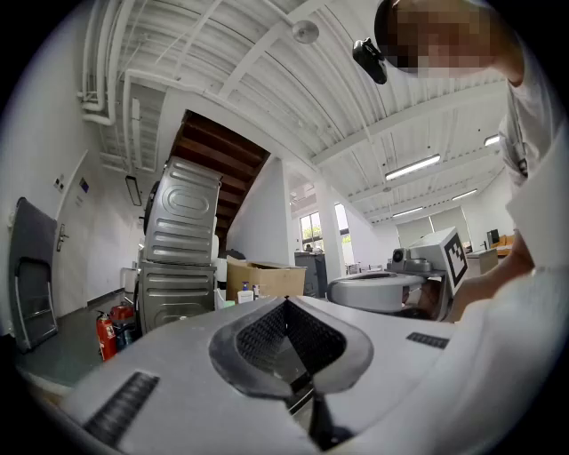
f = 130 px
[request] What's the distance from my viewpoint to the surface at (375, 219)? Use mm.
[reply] 5099 mm.
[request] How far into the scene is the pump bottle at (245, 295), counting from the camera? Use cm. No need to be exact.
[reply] 72 cm.
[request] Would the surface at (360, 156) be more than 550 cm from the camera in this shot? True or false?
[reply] false
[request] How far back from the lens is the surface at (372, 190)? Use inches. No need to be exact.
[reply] Roughly 126 in.
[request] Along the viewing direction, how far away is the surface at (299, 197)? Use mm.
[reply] 3767 mm.
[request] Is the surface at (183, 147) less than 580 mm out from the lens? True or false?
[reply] false
